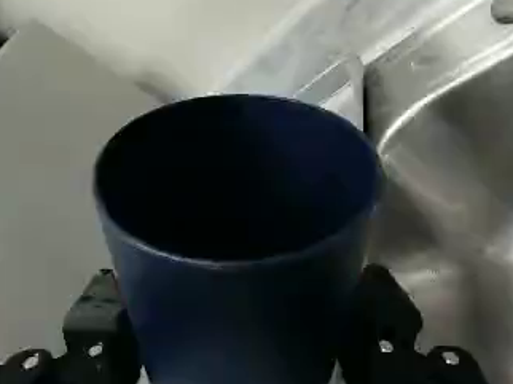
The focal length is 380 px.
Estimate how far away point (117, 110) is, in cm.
46.3
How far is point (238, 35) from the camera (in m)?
0.491
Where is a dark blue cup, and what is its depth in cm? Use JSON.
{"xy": [239, 199], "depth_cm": 16.9}
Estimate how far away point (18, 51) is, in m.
0.411
